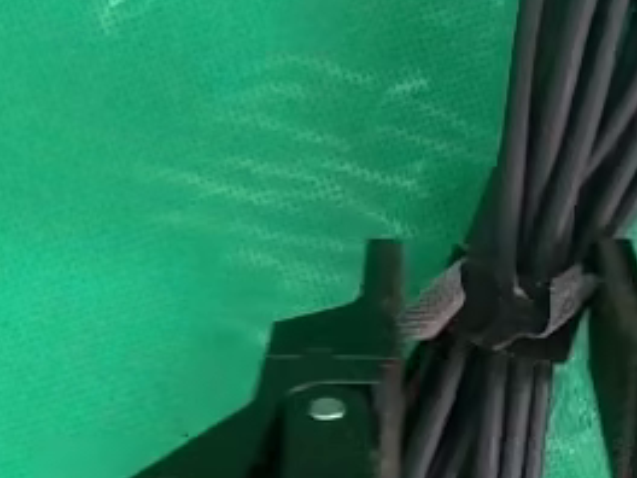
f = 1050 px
Pick the nearer of the spot at pixel (486, 295) and the spot at pixel (30, 20). the spot at pixel (486, 295)
Is distance camera to the spot at pixel (433, 35) smaller than 9 centimetres? (Y/N) N
In this picture, how far from the camera is the spot at pixel (616, 276) in cm? 14.6 centimetres
How far is the spot at pixel (165, 6) from me, looking through this camera in cm? 18.4 centimetres
i need the depth for the spot at pixel (387, 56)
Report lengths in cm. 18.0 centimetres
What distance is the spot at pixel (90, 211) from the camera at in cm? 19.1 centimetres
